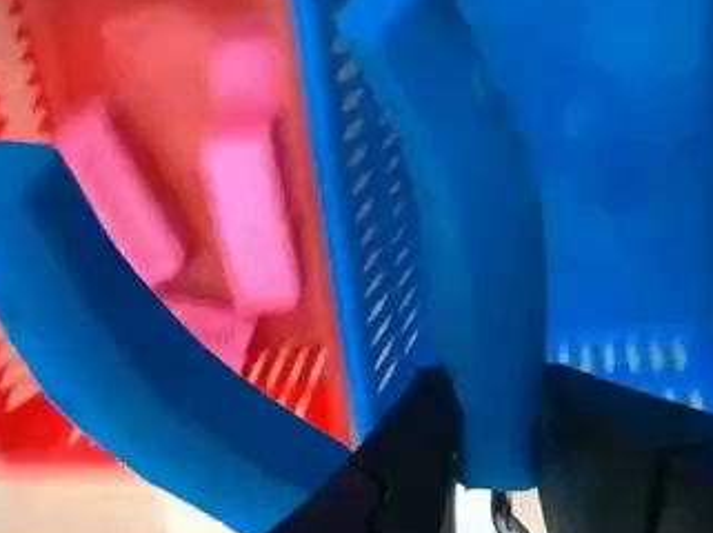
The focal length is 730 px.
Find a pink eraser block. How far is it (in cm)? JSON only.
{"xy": [127, 205], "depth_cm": 22.8}
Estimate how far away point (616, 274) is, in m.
0.224
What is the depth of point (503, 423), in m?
0.097
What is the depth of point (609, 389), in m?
0.093
